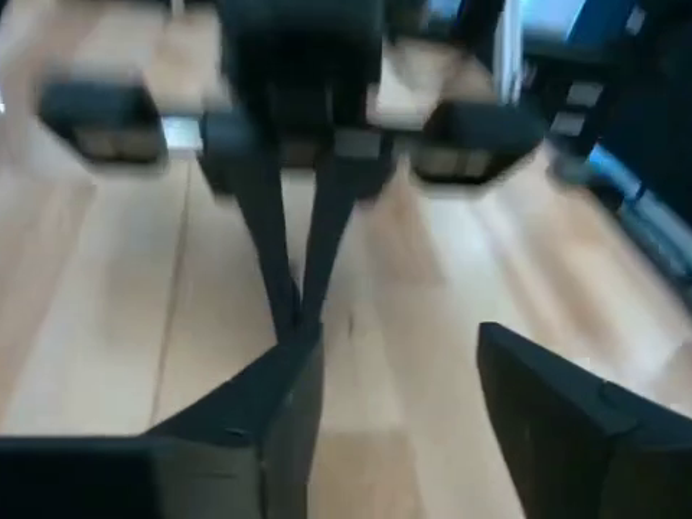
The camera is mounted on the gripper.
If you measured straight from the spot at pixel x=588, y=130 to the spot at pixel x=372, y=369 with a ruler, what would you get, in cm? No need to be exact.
55
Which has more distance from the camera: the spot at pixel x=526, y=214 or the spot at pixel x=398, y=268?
spot at pixel x=526, y=214
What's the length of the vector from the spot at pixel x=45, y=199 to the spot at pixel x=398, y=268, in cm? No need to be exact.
18
